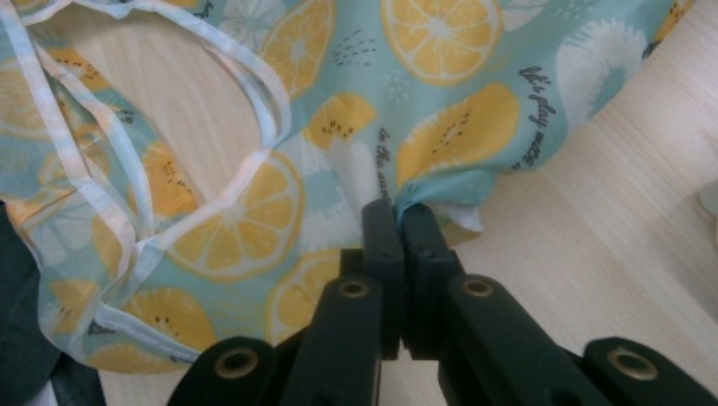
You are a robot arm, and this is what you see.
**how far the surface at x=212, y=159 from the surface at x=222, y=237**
4.4 cm

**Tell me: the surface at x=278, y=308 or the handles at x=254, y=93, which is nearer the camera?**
the surface at x=278, y=308

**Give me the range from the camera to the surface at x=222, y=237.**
15.7 cm

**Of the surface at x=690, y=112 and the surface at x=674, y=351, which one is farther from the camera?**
the surface at x=690, y=112

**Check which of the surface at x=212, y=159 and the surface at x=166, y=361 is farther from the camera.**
the surface at x=212, y=159

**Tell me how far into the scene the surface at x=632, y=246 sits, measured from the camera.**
14.2 cm

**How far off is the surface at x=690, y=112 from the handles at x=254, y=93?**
19.6 cm

